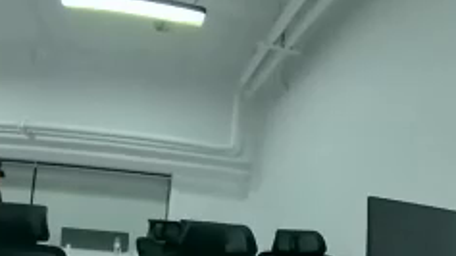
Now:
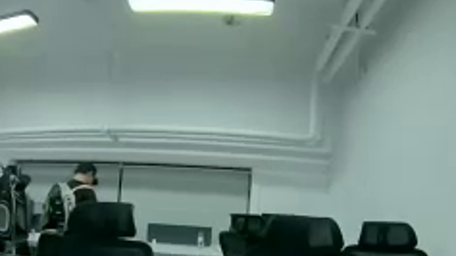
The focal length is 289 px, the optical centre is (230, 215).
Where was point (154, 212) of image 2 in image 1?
[68, 216]
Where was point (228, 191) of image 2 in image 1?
[145, 196]
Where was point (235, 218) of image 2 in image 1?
[153, 224]
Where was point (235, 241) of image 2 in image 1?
[152, 247]
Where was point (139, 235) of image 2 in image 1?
[52, 239]
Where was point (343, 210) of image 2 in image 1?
[257, 218]
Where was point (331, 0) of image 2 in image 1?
[261, 18]
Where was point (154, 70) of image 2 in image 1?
[79, 68]
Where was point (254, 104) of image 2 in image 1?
[178, 112]
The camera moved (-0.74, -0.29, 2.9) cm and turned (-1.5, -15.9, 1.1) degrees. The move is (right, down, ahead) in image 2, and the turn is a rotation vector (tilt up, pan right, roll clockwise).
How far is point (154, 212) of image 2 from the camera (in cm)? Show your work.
In image 1: (68, 216)
Lens distortion: too large to triangulate
Depth ≈ 385.0 cm
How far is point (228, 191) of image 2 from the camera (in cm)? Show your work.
In image 1: (145, 196)
Lens distortion: small
Corrected for the turn = (145, 196) rotated by (1.5, 15.9, -1.1) degrees = (227, 190)
Shift in x = 227 − 228 = -1 px, too small to triangulate
Depth ≈ 382.4 cm
